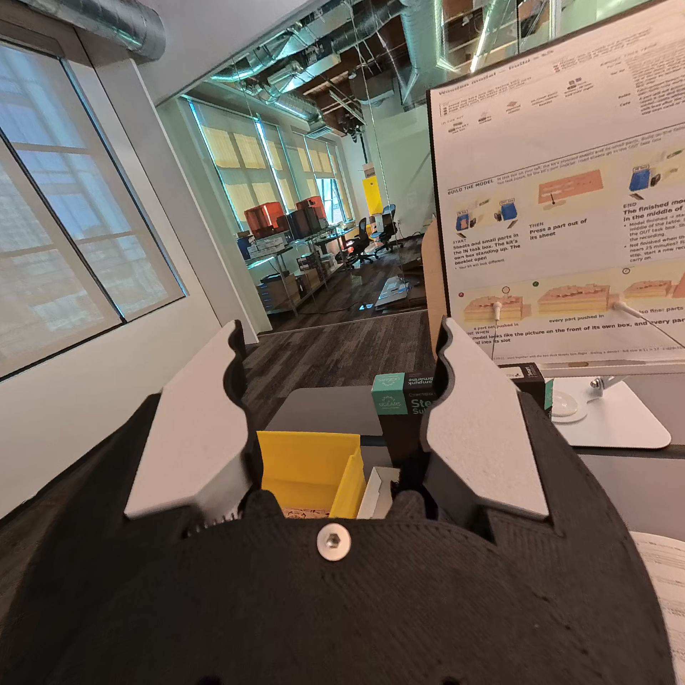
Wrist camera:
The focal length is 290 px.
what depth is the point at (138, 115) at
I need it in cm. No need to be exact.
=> It's 256 cm away.
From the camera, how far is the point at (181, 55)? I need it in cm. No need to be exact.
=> The camera is 236 cm from the point at (181, 55).
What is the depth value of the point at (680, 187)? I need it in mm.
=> The camera is 299 mm from the point at (680, 187).
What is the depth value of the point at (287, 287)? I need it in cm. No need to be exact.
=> 359 cm, roughly.
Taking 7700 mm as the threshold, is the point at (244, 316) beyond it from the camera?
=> No.
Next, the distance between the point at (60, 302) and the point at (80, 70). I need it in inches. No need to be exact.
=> approx 78 in
